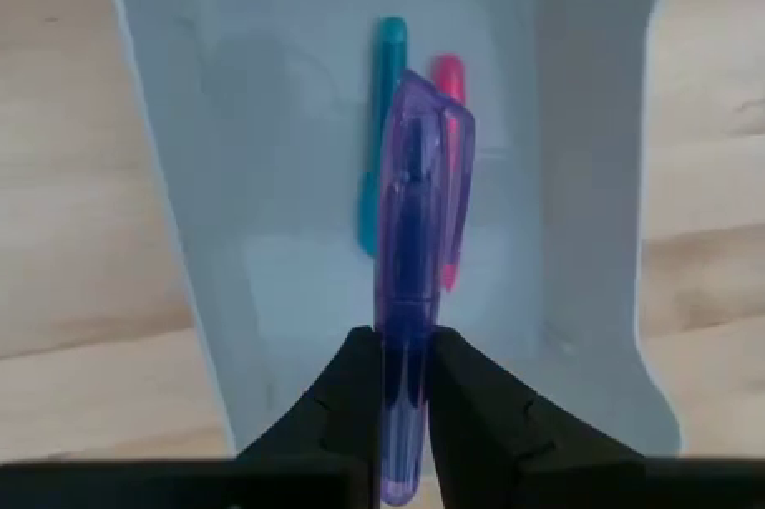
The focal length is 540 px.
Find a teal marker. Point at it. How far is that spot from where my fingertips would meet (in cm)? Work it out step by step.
Where the fingertips would meet: pixel (407, 357), depth ≈ 11.0 cm
Teal marker: pixel (392, 35), depth ≈ 18.6 cm
Ahead = object depth − fingertip depth = 18.6 − 11.0 = 7.6 cm
Right of the fingertips ≈ 0.2 cm
Down from the fingertips ≈ -9.8 cm
Distance = √(ahead² + right² + down²) = √(7.6² + 0.2² + (-9.8)²) = 12.4 cm
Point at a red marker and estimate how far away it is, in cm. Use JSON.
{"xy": [447, 73], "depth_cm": 19.4}
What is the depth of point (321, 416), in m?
0.068
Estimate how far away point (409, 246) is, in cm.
9.2
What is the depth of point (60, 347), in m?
0.203
